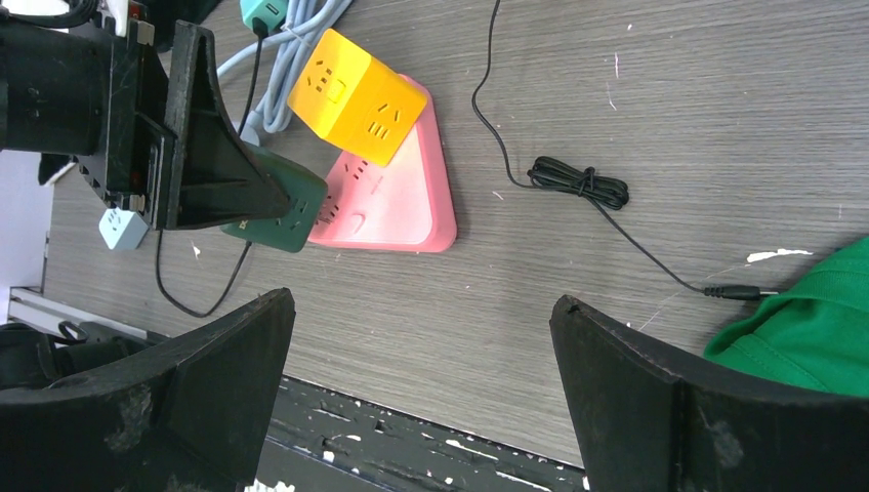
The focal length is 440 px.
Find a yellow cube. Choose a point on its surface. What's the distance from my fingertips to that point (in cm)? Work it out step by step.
Where the fingertips would meet: at (420, 305), depth ~ 14.9 cm
Yellow cube: at (360, 107), depth ~ 27.4 cm
Ahead = object depth - fingertip depth = 27.4 - 14.9 = 12.5 cm
Right of the fingertips ~ -4.0 cm
Down from the fingertips ~ -10.7 cm
Total distance = sqrt(ahead**2 + right**2 + down**2) = sqrt(12.5**2 + (-4.0)**2 + (-10.7)**2) = 16.9 cm
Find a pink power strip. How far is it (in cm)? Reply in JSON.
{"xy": [387, 205], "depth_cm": 31.3}
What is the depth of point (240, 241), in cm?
44.1
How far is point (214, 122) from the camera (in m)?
0.228
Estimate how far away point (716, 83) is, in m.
0.262
